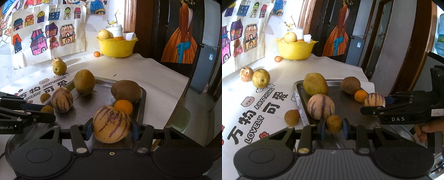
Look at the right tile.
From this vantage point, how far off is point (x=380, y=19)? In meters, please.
Approx. 1.702 m
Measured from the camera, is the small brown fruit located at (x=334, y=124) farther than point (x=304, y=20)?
Nope
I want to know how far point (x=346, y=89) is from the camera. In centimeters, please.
Approx. 28.2 cm
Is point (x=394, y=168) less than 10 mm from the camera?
Nope
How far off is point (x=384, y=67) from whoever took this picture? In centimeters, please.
Approx. 133.4 cm
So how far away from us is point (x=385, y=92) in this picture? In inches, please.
Approx. 48.0 in
